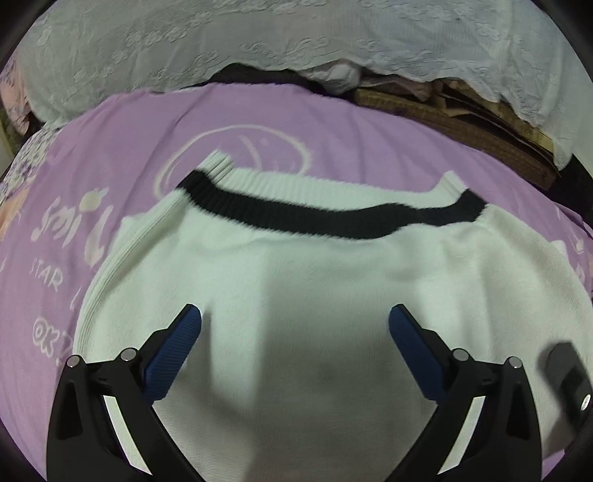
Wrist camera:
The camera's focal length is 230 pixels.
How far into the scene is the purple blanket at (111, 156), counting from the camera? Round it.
22 cm
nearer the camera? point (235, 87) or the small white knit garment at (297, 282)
The small white knit garment at (297, 282)
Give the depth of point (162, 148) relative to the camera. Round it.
23 cm
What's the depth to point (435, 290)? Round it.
13 cm
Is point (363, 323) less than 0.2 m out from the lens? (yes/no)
Yes
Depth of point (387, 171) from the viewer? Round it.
20 cm
